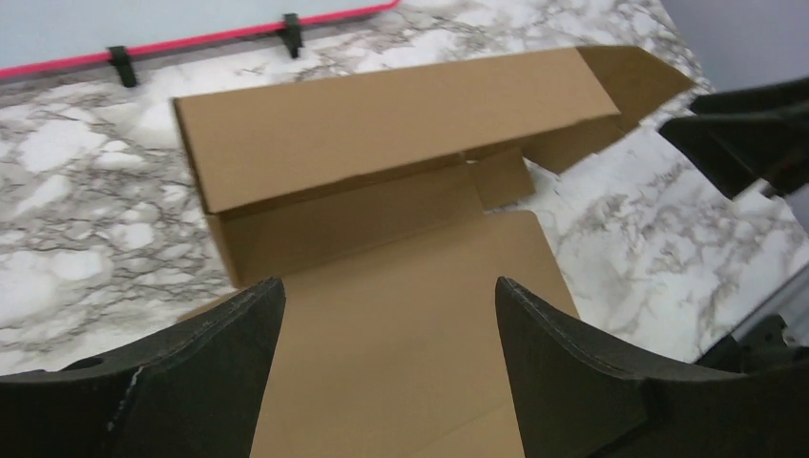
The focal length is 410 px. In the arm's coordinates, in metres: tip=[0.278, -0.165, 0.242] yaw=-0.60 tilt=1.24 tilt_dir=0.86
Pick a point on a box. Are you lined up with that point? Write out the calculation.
Box: at (355, 167)
Going straight down, the gripper lands at: (313, 341)
Error right in the picture: about -0.005 m, ignoring height (the point only appears right of the landing spot because of the viewpoint)
Error up in the picture: about 0.069 m
Picture right, in the arm's axes = (cos(yaw), sin(yaw)) = (cos(-0.60), sin(-0.60)) = (0.825, -0.565)
Picture up, in the arm's axes = (-sin(yaw), cos(yaw)) = (0.565, 0.825)
Move = error right * picture right + error up * picture up = -0.005 * (0.825, -0.565) + 0.069 * (0.565, 0.825) = (0.035, 0.060) m
Goal = tip + move = (0.278, -0.165) + (0.035, 0.060) = (0.313, -0.105) m
Distance to move = sqrt(0.035^2 + 0.060^2) = 0.069 m
Lined up (within 0.02 m)? 0.069 >= 0.02, so no
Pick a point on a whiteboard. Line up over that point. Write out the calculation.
Whiteboard: at (57, 32)
Going straight down, the gripper lands at: (313, 341)
Error right in the picture: about -0.218 m
Error up in the picture: about 0.221 m
Picture right, in the arm's axes = (cos(yaw), sin(yaw)) = (cos(-0.60), sin(-0.60)) = (0.825, -0.565)
Picture up, in the arm's axes = (-sin(yaw), cos(yaw)) = (0.565, 0.825)
Move = error right * picture right + error up * picture up = -0.218 * (0.825, -0.565) + 0.221 * (0.565, 0.825) = (-0.055, 0.305) m
Goal = tip + move = (0.278, -0.165) + (-0.055, 0.305) = (0.223, 0.140) m
Distance to move = sqrt((-0.055)^2 + 0.305^2) = 0.310 m
Lined up already (within 0.02 m)? 0.310 >= 0.02, so no
